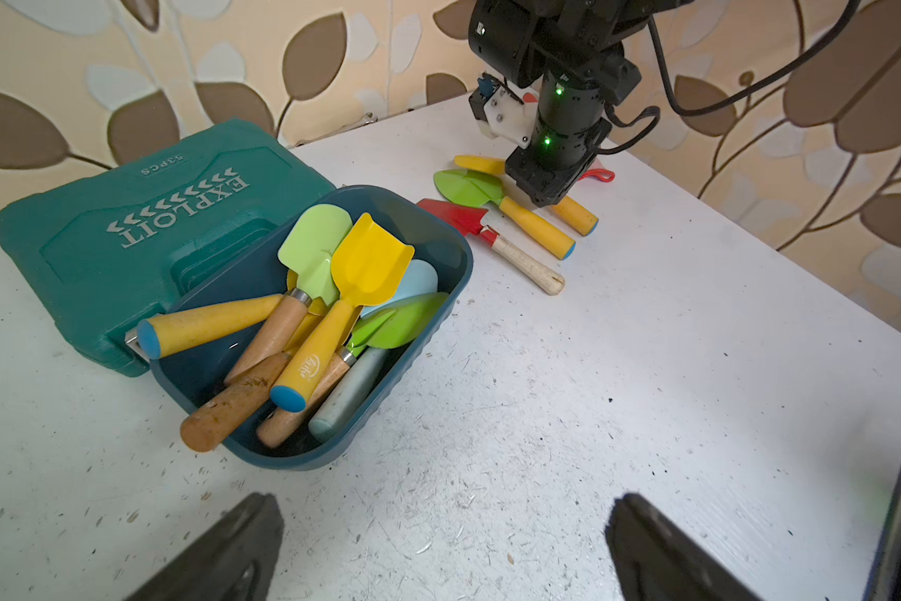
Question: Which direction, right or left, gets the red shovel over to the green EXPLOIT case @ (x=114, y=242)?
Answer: Left

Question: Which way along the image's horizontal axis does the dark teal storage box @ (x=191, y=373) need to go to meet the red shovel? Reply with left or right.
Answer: Right

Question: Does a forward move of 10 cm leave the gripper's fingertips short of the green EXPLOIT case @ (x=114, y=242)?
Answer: Yes

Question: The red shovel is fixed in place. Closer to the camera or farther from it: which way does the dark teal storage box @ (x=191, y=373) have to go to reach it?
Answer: Farther

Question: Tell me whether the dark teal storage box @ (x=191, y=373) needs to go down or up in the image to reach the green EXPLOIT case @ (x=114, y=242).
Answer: Up

